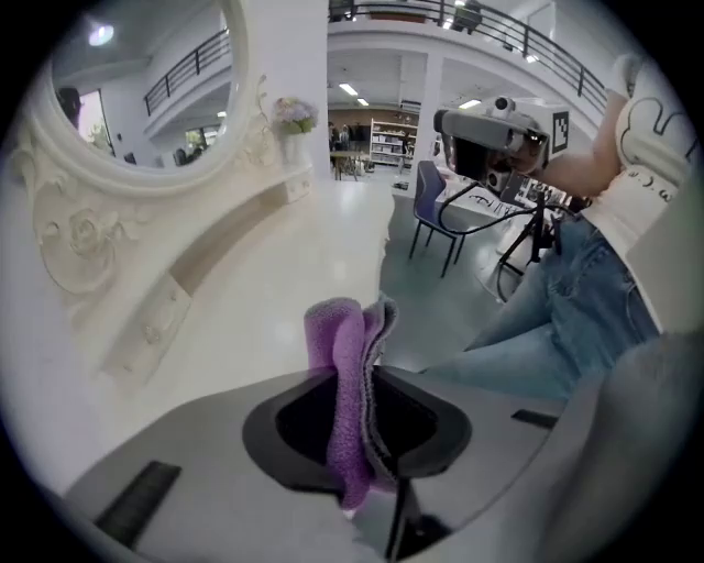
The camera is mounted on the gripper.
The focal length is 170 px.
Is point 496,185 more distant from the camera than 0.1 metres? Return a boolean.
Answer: True
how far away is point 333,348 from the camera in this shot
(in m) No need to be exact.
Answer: 0.11
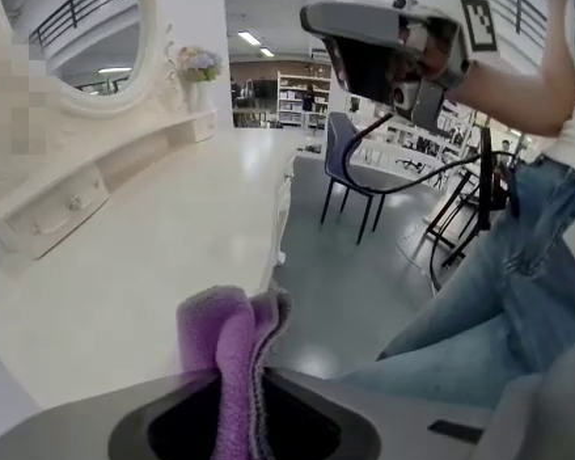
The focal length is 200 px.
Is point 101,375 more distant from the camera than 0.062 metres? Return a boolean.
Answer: True
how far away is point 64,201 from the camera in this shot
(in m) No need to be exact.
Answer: 0.18
